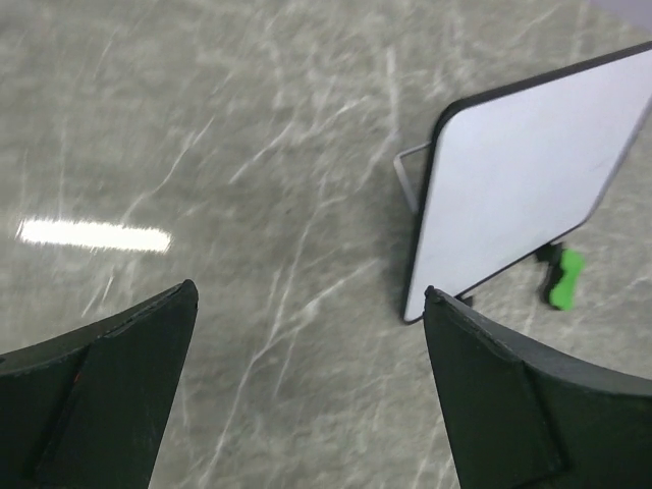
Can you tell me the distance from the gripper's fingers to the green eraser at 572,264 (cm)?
43.5 cm
